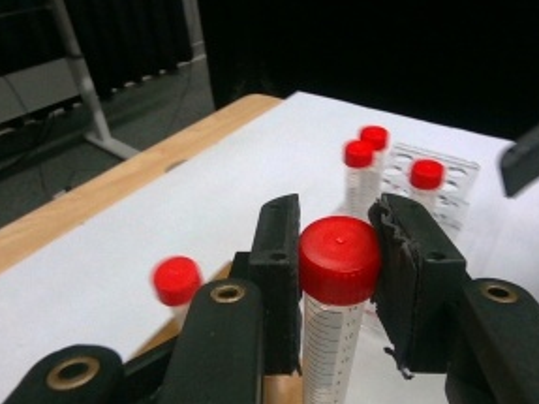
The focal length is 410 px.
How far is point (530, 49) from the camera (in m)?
0.808
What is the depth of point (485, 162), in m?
0.490
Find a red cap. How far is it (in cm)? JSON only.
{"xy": [177, 275], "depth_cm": 17.7}
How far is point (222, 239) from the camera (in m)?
0.394
